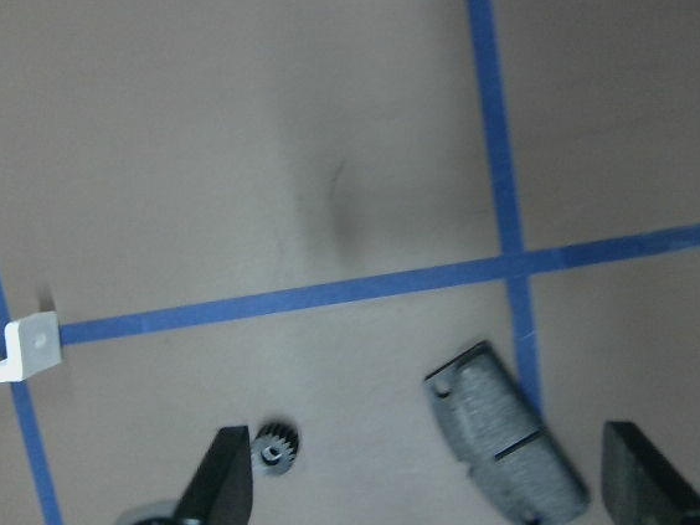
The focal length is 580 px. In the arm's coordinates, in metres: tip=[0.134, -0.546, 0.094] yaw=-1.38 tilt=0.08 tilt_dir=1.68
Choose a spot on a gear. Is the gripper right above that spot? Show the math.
Gear: at (273, 447)
Where the gripper would land: (426, 334)
Error right in the picture ≈ -0.071 m
Error up in the picture ≈ -0.055 m
Picture right, in the arm's axes = (cos(yaw), sin(yaw)) = (cos(-1.38), sin(-1.38)) = (0.190, -0.982)
Picture up, in the arm's axes = (-sin(yaw), cos(yaw)) = (0.982, 0.190)
Move = error right * picture right + error up * picture up = -0.071 * (0.190, -0.982) + (-0.055) * (0.982, 0.190) = (-0.068, 0.059) m
Goal = tip + move = (0.134, -0.546) + (-0.068, 0.059) = (0.066, -0.487) m
Distance to move = sqrt((-0.068)^2 + 0.059^2) = 0.090 m
Lined up (within 0.02 m)? 0.090 >= 0.02, so no
